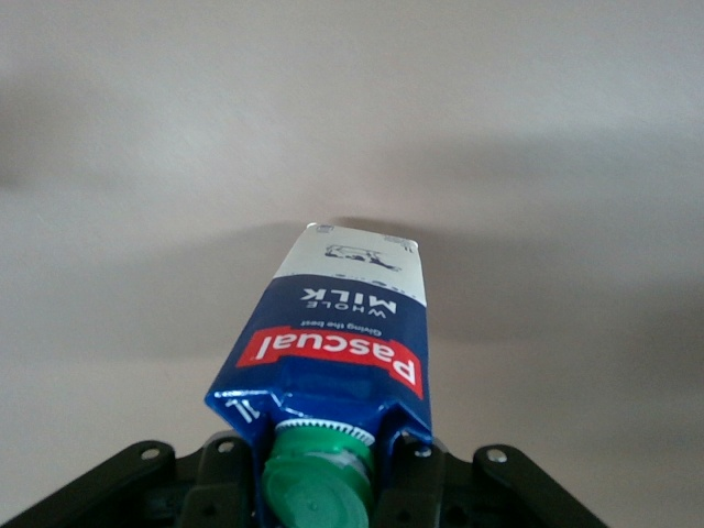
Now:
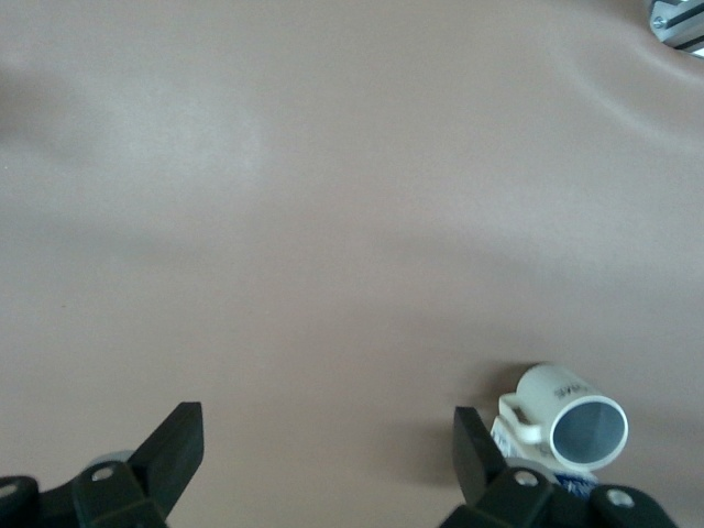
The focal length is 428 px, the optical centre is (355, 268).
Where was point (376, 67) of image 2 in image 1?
out of view
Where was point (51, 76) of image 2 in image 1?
[52, 71]
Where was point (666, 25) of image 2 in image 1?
out of view
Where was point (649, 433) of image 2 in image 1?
out of view
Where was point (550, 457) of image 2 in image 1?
out of view
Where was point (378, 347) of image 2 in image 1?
[603, 321]
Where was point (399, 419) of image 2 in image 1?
[648, 410]
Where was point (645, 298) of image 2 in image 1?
out of view
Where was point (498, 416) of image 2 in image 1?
out of view
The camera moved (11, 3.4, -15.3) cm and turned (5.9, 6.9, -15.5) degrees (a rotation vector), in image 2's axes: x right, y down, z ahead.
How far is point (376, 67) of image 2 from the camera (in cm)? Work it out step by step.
Same point in image 1: out of view, so can't triangulate
Depth by eye ~ 46.1 cm
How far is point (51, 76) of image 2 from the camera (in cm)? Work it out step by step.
Same point in image 1: (52, 71)
Lens distortion: small
Without the rotation = (52, 71) rotated by (-5.9, -6.9, 15.5) degrees = (50, 25)
Disparity in y = 25 - 76 = -51 px
Pixels from centre = 25 - 268 = -243 px
Depth = (focal length * move down - pixels from centre * move ahead) / disparity = (428 * 3.4 - (-243) * (-15.3)) / (-51) = (1455.2 - 3717.9) / (-51) = -2262.7 / (-51) = 44.4 cm
